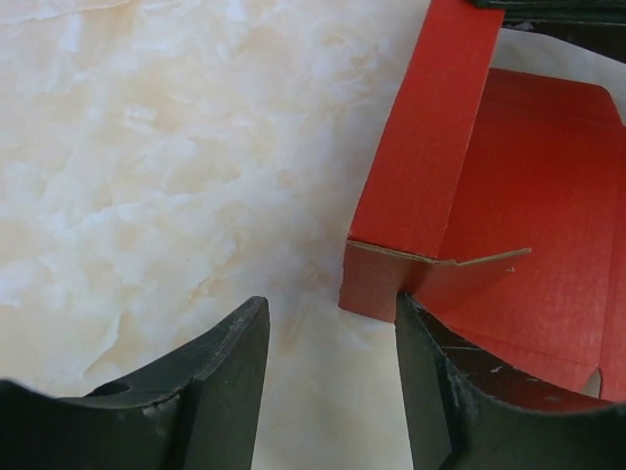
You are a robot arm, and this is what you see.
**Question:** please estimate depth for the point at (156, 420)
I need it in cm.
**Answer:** 5.7

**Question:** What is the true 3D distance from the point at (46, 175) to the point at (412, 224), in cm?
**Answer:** 17.1

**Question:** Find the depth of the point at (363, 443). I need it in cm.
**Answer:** 16.8

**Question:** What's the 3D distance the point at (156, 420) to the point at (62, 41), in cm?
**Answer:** 23.6

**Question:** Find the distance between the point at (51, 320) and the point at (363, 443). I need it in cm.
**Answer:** 13.4

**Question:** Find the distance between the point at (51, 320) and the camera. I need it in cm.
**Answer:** 18.1

